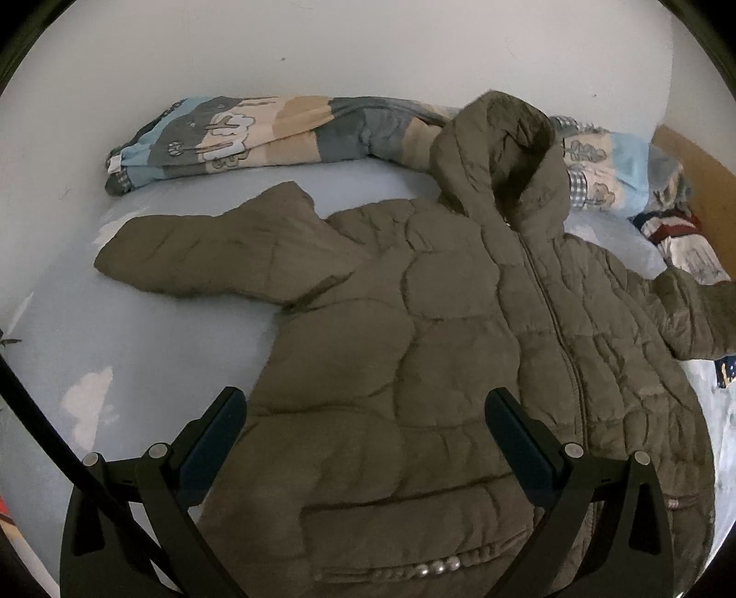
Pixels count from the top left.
The scene depth at the jacket at 460,345 is 21.4 centimeters.
The scene depth at the point at 401,430 is 16.8 centimeters.
The scene depth at the rolled patterned blanket at 258,134 is 49.9 centimeters.
The scene depth at the pale blue bed at 138,341 is 23.9 centimeters.
The scene depth at the point at 169,333 is 24.9 centimeters.
The scene depth at the point at 267,366 is 20.1 centimeters.
